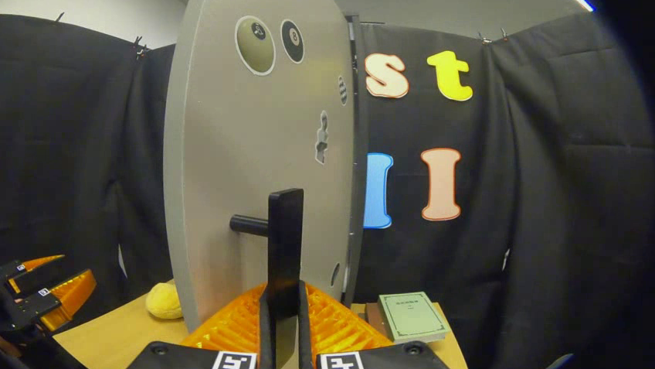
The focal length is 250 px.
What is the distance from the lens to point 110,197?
0.828m

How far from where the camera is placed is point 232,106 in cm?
11.5

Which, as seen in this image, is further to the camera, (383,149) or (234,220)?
(383,149)

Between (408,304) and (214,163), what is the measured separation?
0.725m

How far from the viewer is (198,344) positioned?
0.066m

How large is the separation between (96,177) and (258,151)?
1.157 meters

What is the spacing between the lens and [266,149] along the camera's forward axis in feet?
0.501

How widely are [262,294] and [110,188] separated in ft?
3.978

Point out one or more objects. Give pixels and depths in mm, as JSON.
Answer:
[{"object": "door handle", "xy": [284, 261], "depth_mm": 113}]

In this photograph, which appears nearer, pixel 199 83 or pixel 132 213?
pixel 199 83

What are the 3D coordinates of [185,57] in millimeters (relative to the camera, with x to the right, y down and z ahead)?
(-61, -66, 84)

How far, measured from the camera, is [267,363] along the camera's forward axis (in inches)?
2.43

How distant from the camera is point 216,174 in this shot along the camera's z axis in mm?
109

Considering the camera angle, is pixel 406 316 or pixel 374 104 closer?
pixel 406 316

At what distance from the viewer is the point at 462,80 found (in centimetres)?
83.4

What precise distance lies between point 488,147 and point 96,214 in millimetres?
1705

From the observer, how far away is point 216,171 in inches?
4.28

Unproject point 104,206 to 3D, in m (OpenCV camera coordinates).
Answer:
(-1.019, 0.122, 0.795)
